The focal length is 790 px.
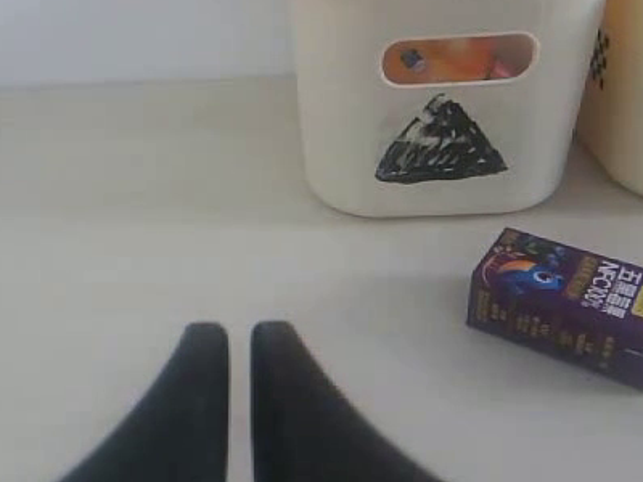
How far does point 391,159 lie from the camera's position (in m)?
0.46

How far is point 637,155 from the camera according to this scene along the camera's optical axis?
0.50 metres

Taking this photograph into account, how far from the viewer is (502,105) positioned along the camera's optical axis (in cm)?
44.3

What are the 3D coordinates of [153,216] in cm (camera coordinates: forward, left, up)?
(50.7, 10.9, 1.6)

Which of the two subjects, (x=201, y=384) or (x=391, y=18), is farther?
(x=391, y=18)

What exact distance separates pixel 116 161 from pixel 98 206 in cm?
6.1

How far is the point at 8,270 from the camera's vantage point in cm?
46.1

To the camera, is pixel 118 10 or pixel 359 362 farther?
pixel 118 10

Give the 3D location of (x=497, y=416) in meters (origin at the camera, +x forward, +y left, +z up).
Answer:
(0.366, -0.077, -0.077)

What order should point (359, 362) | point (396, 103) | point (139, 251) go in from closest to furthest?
point (359, 362), point (396, 103), point (139, 251)

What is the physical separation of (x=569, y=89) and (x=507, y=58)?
0.04 meters

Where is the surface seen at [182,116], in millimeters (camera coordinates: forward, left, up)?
(630, 113, 101)

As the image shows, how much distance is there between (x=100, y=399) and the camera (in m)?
0.38

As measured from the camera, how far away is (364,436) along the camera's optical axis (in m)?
0.08

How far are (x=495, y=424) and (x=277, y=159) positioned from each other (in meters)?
0.27

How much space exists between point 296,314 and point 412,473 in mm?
348

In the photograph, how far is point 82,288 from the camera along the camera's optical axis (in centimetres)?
44.7

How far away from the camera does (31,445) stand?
0.35 metres

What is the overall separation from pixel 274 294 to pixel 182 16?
326 millimetres

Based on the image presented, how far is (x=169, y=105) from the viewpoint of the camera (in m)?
0.65

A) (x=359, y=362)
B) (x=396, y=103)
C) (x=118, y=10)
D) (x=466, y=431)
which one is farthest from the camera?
(x=118, y=10)

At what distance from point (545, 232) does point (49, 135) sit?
1.233 ft

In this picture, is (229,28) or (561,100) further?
(229,28)
